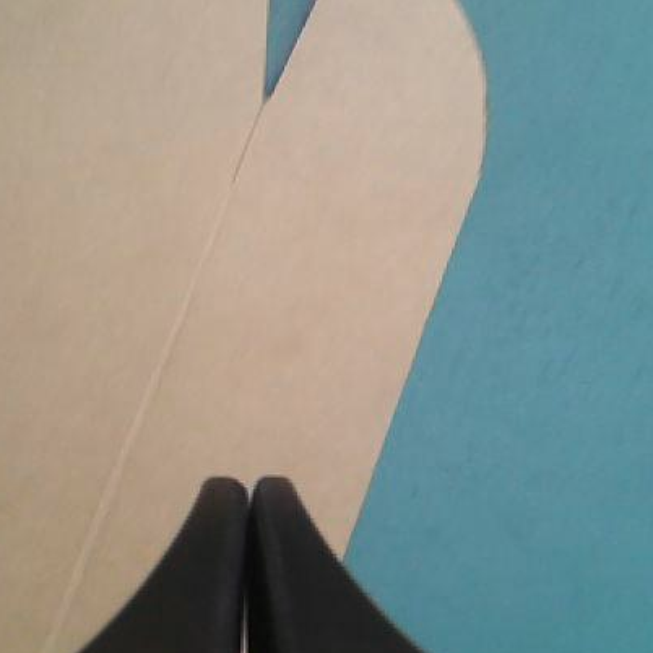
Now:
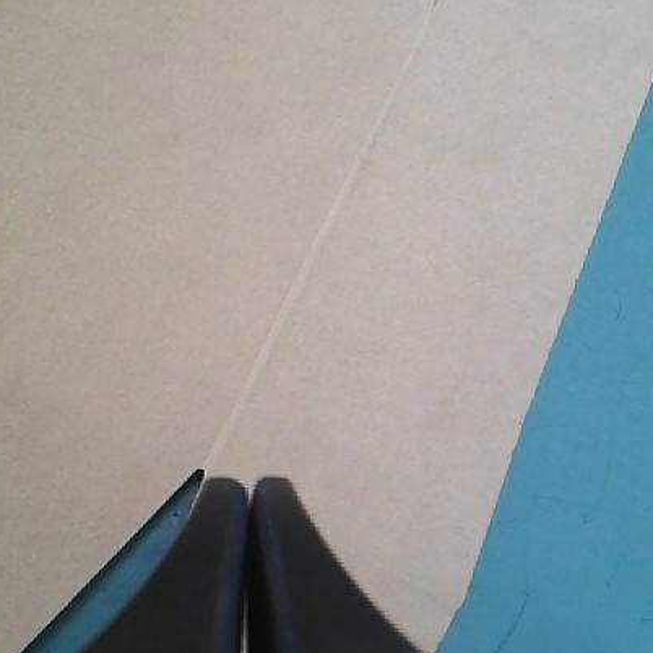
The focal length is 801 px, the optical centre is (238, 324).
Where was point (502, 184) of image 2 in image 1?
[305, 372]
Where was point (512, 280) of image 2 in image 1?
[314, 475]
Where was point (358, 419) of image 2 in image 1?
hidden
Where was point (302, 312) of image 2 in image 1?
[112, 531]
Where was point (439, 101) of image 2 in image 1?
[243, 283]
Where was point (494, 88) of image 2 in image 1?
[298, 264]
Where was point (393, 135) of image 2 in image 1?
[197, 326]
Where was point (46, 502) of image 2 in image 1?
out of view
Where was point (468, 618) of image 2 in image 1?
out of view
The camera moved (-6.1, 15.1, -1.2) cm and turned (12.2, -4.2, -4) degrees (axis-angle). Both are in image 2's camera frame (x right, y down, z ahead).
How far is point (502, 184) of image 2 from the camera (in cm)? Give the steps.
In image 1: (305, 372)
Lens distortion: small
With the camera's turn undone = (305, 372) rotated by (-12.2, 4.2, 4) degrees = (359, 556)
Shift in y = 556 − 184 = 372 px
Pixels from centre = 556 − 324 = 232 px
Depth = (focal length × move down − pixels from centre × move ahead) / shift = (801 × 15.1 − 232 × (-1.2)) / 372 = (12095.1 − (-278.4)) / 372 = 12373.5 / 372 = 33.3 cm
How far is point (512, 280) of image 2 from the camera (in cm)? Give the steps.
In image 1: (314, 475)
Lens distortion: small
With the camera's turn undone = (314, 475) rotated by (-12.2, 4.2, 4) degrees = (363, 672)
Shift in y = 672 − 280 = 392 px
Pixels from centre = 672 − 324 = 348 px
Depth = (focal length × move down − pixels from centre × move ahead) / shift = (801 × 15.1 − 348 × (-1.2)) / 392 = (12095.1 − (-417.6)) / 392 = 12512.7 / 392 = 31.9 cm
